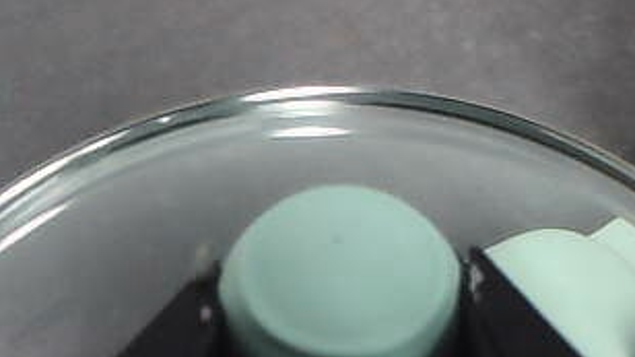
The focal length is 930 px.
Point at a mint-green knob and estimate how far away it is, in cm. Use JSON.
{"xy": [339, 283], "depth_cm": 10.7}
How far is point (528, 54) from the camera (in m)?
0.50
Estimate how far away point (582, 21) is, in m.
0.51
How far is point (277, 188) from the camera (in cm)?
17.7
